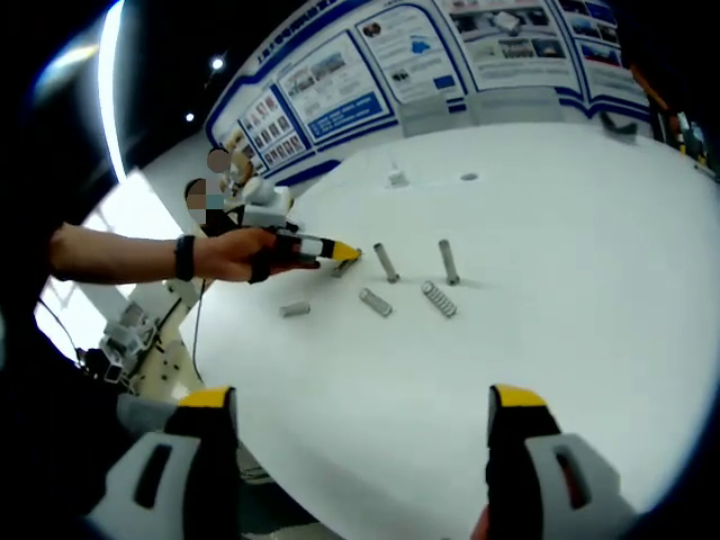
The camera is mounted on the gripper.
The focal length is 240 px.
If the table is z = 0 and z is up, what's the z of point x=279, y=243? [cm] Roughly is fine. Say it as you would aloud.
Ten centimetres.

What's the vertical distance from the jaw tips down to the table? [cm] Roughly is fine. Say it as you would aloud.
Eight centimetres.

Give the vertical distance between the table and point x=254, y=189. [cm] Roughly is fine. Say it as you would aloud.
Eighteen centimetres.

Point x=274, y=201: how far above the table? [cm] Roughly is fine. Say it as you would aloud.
Fifteen centimetres.

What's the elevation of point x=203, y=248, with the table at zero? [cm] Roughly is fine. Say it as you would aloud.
Sixteen centimetres.

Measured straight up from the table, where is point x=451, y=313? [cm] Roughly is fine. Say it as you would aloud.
Zero centimetres.

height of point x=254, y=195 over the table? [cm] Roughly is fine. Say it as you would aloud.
Seventeen centimetres.

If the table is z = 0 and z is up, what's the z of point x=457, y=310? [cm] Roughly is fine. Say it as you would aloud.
Zero centimetres.

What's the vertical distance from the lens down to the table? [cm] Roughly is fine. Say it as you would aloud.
Twenty centimetres.

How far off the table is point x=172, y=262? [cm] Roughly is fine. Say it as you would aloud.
Eighteen centimetres.

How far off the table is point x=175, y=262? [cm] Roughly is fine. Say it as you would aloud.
Eighteen centimetres.

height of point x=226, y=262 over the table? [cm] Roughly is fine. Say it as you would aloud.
Thirteen centimetres.

